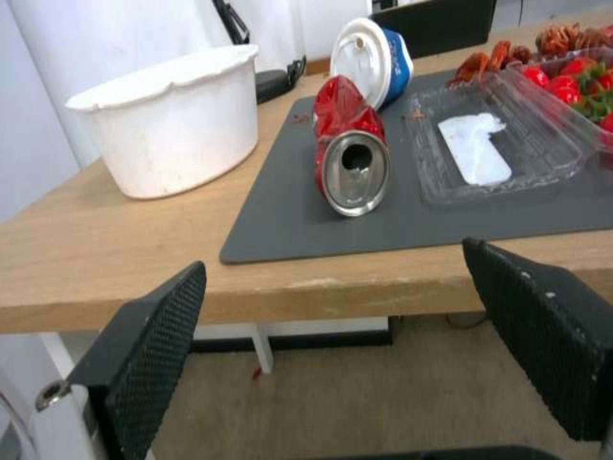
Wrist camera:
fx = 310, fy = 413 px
1. How far does the camera sit from the crushed red drink can at (350, 156)?
242 millimeters.
2. quick check: pixel (356, 312) or the blue-and-white paper cup at (373, 54) closer to cam?
Pixel (356, 312).
3. What's farther from the viewpoint: the big white bowl at (170, 121) or pixel (525, 434)?
Pixel (525, 434).
